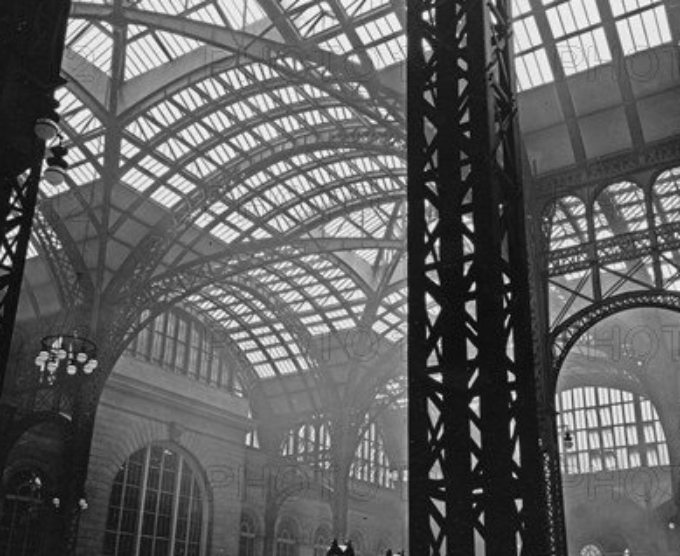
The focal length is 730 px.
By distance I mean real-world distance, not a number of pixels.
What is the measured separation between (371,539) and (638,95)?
38.7 meters

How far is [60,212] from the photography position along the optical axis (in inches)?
1240

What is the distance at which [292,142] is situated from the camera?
28.4 metres

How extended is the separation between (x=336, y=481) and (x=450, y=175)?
107 ft

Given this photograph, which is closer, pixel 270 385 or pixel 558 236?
pixel 558 236

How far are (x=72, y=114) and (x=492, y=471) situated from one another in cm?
2716

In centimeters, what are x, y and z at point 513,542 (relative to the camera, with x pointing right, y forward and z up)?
(119, 485, -182)

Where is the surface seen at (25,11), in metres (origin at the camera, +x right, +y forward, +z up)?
(-4.05, 9.93, 3.42)

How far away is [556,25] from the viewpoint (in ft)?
70.8

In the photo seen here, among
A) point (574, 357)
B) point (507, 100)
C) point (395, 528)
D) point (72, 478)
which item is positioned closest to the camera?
point (507, 100)

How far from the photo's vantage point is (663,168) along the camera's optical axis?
20085 mm

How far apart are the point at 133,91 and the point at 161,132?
169 cm

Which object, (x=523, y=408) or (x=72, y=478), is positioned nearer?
(x=523, y=408)

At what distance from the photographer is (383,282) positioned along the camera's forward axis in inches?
1393

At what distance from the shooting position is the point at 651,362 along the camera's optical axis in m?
41.7

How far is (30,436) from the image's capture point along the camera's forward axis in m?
31.2

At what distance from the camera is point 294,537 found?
1799 inches

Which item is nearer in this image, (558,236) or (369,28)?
(369,28)

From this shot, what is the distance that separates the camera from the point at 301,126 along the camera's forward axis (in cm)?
2807

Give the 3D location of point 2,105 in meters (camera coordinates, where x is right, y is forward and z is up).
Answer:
(-4.17, 9.44, 2.11)

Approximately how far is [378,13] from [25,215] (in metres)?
15.7

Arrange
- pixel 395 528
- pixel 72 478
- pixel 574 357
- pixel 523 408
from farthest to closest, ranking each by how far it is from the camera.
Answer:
pixel 395 528 > pixel 574 357 > pixel 72 478 > pixel 523 408

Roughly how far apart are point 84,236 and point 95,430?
929cm
